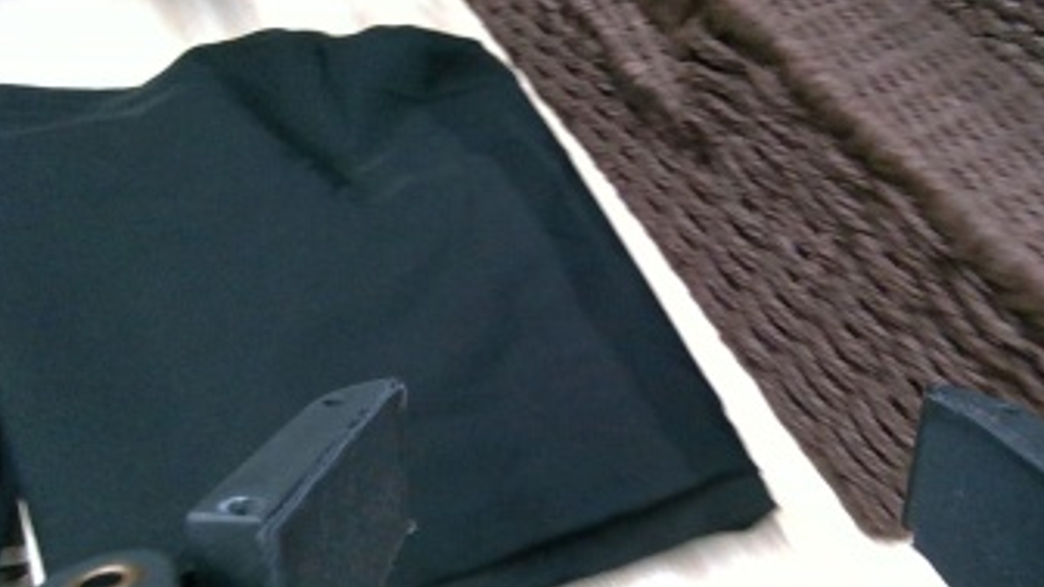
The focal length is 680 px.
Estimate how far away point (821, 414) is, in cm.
22.9
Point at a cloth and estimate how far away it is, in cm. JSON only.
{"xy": [930, 178], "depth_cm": 15.2}
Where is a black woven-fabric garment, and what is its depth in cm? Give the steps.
Location: (253, 234)
Edge pixels: (2, 421), (610, 232)
Span in pixels = sqrt((610 - 2)^2 + (421 - 232)^2) = 637 px
True span: about 21.0 cm
Depth = focal length * true span / span in pixels = 680 * 21.0 / 637 = 22.4 cm
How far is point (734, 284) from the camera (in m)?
0.244
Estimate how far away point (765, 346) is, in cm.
24.1
